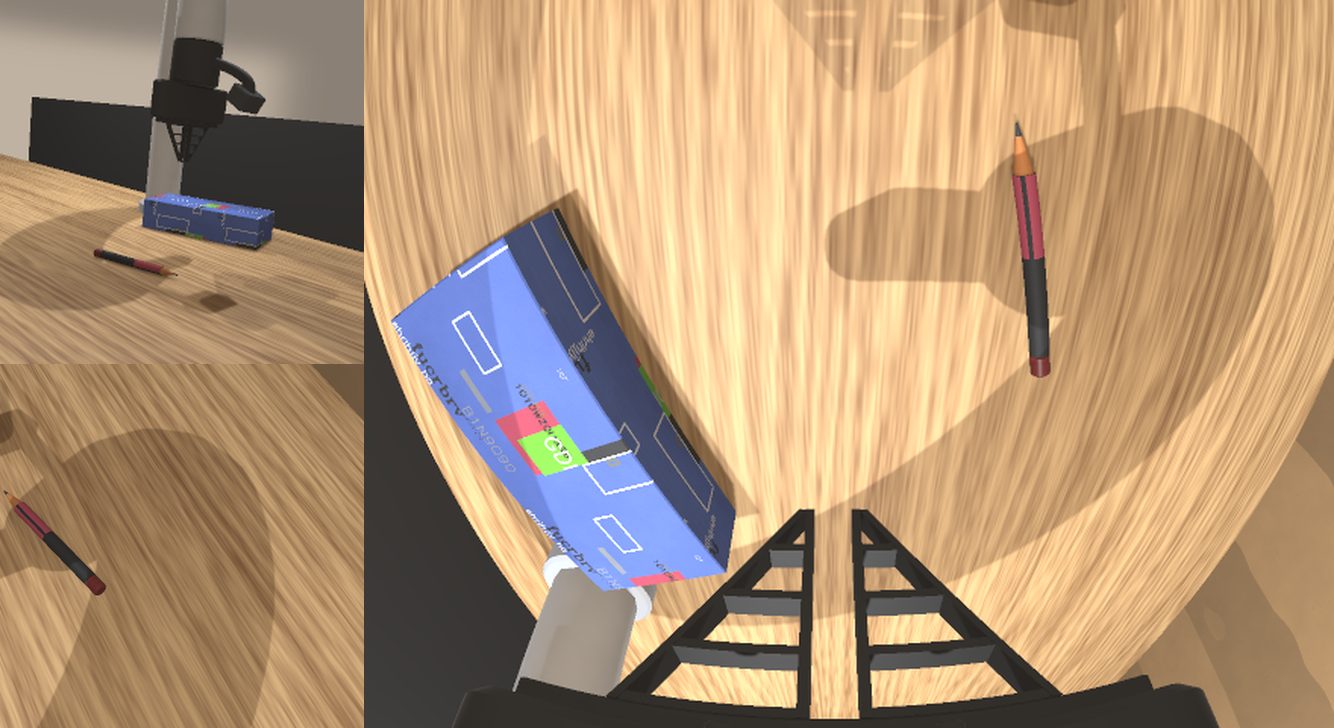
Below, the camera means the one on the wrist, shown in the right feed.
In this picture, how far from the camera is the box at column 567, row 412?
0.191 meters
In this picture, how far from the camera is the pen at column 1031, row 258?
0.208 meters
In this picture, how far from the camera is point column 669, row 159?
0.188 meters
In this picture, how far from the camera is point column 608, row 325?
0.215 meters
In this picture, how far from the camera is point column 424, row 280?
0.202 meters
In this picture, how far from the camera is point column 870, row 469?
0.278 meters
